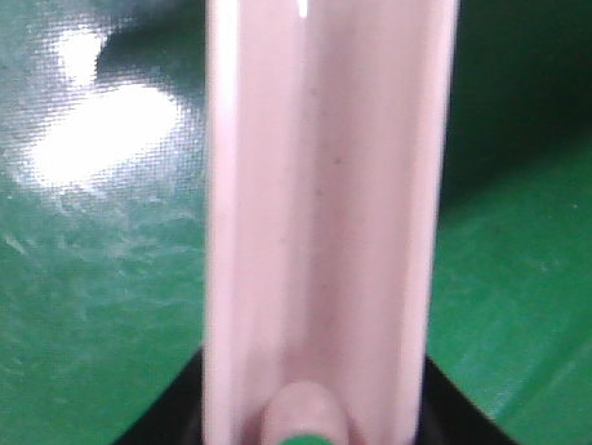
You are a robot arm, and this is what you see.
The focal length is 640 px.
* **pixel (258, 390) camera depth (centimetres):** 9.4
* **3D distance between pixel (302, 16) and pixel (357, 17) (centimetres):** 1.0
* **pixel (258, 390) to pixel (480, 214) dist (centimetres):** 10.1
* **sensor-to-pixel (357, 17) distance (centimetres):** 11.0
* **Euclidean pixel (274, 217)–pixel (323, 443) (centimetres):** 12.4
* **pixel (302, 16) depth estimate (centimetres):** 10.9
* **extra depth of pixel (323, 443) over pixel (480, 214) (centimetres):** 3.8
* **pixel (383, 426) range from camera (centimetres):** 8.6
